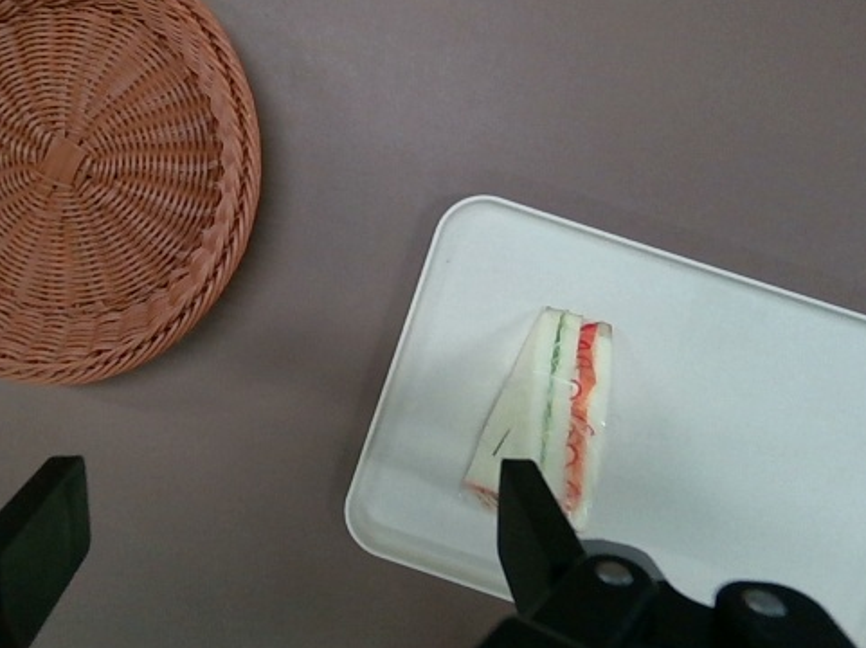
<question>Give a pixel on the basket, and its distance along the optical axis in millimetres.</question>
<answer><49, 153>, 489 mm</answer>
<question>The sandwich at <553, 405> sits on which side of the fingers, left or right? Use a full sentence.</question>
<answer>Relative to my fingers, the sandwich at <553, 405> is on my right.</answer>
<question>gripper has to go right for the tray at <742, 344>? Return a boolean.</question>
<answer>True</answer>
